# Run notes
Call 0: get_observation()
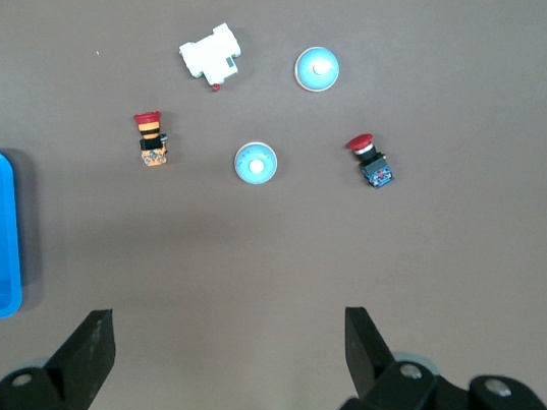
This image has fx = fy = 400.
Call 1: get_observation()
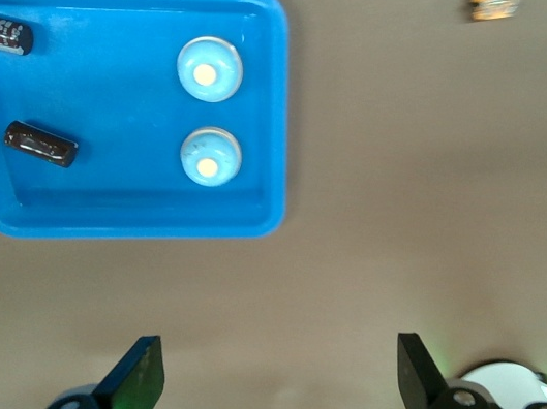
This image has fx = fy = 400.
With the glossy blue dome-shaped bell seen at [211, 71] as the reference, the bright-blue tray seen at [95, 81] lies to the left in the picture.
